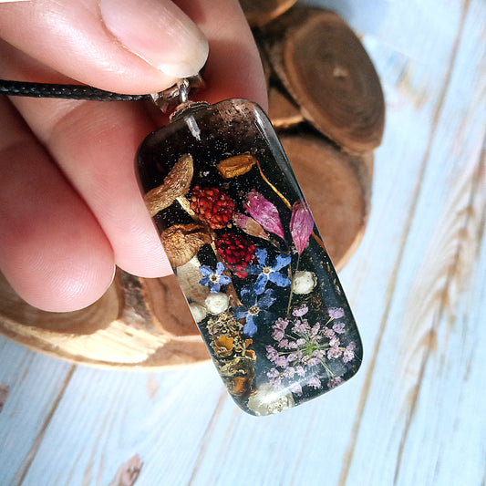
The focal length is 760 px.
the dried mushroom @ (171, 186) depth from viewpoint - 10.4 cm
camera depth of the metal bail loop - 11.2 cm
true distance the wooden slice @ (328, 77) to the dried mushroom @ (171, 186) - 4.6 cm
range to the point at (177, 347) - 13.0 cm
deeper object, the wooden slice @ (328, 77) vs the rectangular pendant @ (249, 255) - the wooden slice
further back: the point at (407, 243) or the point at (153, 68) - the point at (407, 243)
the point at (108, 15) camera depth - 9.9 cm
